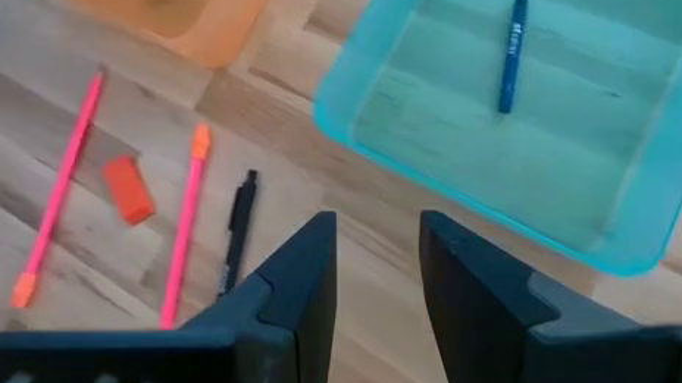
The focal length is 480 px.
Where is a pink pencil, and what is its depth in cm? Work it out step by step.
Position in the image: (24, 289)
Edges: (17, 307), (103, 75)
Span in the image = √((103 − 17)² + (307 − 75)²) = 247 px
Physical span ≈ 18.1 cm
Distance from the camera = focal length × physical span ÷ span in the image = 480 × 18.1 ÷ 247 = 35.2 cm
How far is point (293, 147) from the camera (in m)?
0.332
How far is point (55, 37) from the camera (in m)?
0.390
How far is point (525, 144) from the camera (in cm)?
30.5
